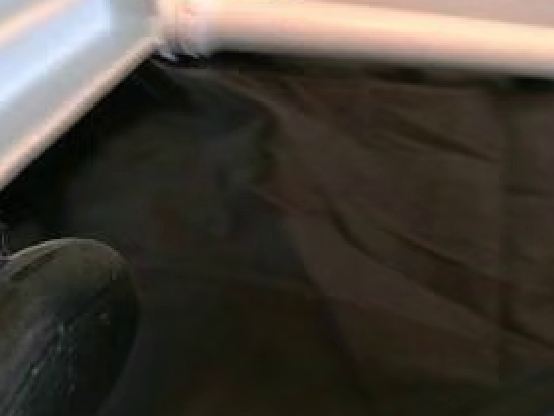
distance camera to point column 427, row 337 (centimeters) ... 26.3
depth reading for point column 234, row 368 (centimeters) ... 24.9
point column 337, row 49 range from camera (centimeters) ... 48.3
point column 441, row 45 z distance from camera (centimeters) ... 47.5
